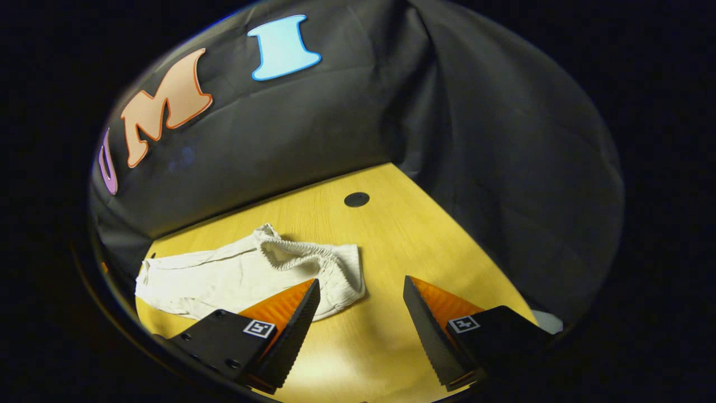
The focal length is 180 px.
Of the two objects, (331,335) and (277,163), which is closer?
(331,335)

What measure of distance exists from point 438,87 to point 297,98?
413mm

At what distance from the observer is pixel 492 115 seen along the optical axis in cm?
32.1

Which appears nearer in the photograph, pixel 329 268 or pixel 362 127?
pixel 329 268

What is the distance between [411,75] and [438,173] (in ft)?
1.25

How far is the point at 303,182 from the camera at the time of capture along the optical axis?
1.536 ft

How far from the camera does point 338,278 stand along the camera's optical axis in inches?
8.12

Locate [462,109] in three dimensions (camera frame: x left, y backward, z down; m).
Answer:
(-0.319, -0.401, -0.337)

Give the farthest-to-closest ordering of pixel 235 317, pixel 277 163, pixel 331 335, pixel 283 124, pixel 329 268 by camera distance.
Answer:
pixel 277 163 > pixel 283 124 > pixel 329 268 > pixel 331 335 > pixel 235 317

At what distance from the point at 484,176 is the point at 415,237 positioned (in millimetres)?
406

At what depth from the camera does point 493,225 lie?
49.0 centimetres

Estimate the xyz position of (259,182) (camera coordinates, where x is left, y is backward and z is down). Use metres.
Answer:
(0.255, -0.416, -0.073)

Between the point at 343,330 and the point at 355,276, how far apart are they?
0.09m

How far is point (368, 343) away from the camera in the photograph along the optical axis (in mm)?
147

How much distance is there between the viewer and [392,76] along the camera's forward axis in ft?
1.12

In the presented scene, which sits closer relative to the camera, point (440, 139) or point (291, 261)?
point (291, 261)

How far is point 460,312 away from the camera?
78mm

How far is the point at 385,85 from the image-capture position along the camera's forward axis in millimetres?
354

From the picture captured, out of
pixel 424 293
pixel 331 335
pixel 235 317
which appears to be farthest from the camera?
pixel 331 335

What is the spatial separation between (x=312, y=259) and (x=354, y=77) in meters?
0.44

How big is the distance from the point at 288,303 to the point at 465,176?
2.100 feet

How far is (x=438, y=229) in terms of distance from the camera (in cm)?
27.5

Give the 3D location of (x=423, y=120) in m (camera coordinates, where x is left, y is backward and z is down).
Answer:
(-0.192, -0.445, -0.286)
